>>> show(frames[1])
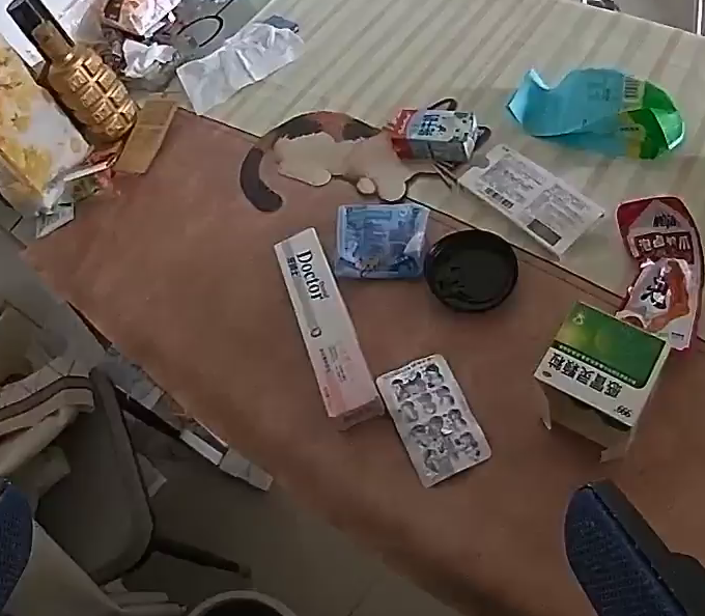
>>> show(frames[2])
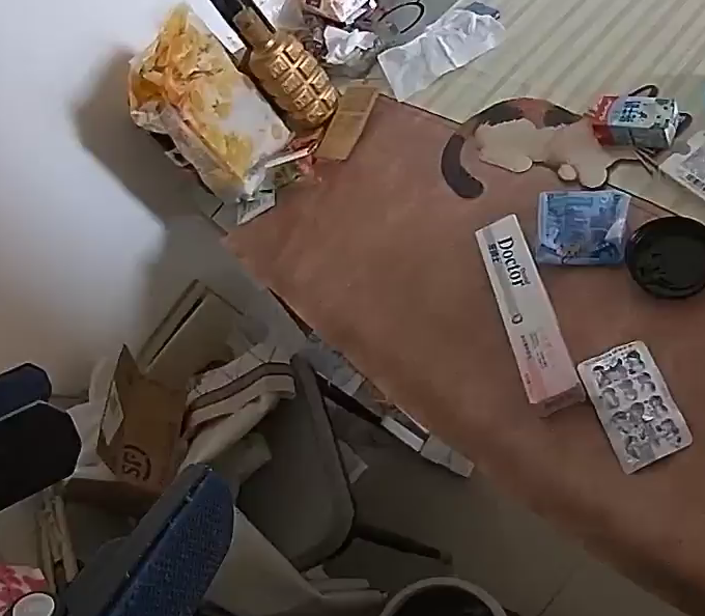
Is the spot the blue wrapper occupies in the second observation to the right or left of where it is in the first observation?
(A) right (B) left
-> A
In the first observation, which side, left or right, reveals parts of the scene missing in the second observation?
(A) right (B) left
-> A
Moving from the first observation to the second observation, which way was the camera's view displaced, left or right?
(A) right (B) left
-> B
